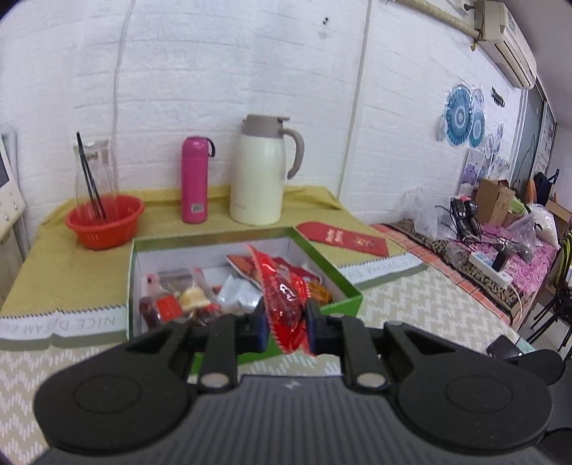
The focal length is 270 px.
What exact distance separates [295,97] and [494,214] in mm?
1306

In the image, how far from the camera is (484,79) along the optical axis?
998mm

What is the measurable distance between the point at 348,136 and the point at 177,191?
53.8 cm

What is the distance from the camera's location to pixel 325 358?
31.0cm

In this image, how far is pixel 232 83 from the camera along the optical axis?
0.56 m

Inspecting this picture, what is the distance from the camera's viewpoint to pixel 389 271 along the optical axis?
1.704 ft

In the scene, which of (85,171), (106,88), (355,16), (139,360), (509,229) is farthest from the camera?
(509,229)

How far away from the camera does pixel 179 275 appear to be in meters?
0.41

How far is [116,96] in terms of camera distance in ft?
1.44

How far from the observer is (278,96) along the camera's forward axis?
0.63 m

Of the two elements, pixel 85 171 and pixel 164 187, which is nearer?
pixel 85 171

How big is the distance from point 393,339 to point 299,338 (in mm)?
67

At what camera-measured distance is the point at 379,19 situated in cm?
62.3

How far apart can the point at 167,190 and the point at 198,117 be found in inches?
7.73

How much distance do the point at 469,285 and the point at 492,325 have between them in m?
0.31

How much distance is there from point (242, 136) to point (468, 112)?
3.881ft

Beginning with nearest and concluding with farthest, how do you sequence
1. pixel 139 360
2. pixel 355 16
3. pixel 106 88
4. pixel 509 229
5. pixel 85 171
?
pixel 139 360 < pixel 85 171 < pixel 106 88 < pixel 355 16 < pixel 509 229

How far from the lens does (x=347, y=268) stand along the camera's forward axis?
512 mm

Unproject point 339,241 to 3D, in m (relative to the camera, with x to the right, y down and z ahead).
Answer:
(0.103, 0.008, 0.611)

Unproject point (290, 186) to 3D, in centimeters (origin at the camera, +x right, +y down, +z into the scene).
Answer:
(-1.1, -14.8, 76.5)

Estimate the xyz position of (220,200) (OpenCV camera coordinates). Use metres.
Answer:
(-0.198, -0.101, 0.690)

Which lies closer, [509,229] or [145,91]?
[145,91]
